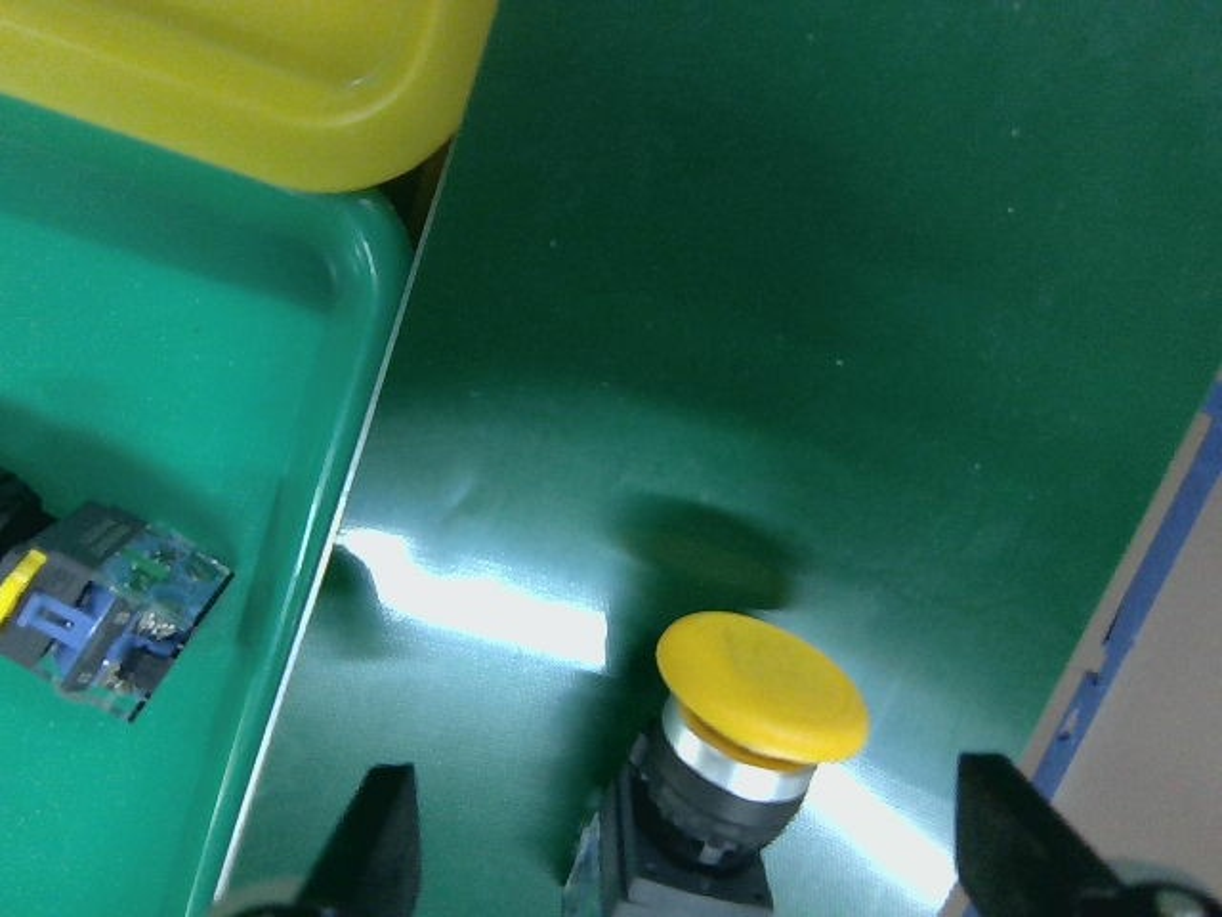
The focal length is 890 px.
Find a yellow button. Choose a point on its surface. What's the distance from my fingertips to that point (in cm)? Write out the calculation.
Where the fingertips would meet: at (680, 778), depth ≈ 16.0 cm
Yellow button: at (757, 686), depth ≈ 15.2 cm
Forward = object depth - fingertip depth = 15.2 - 16.0 = -0.8 cm
Right of the fingertips ≈ 1.3 cm
Down from the fingertips ≈ -1.9 cm
Straight-line distance = sqrt(forward^2 + right^2 + down^2) = sqrt((-0.8)^2 + 1.3^2 + (-1.9)^2) = 2.4 cm
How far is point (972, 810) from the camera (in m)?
0.14
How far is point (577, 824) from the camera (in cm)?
18.2
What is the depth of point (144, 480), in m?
0.23
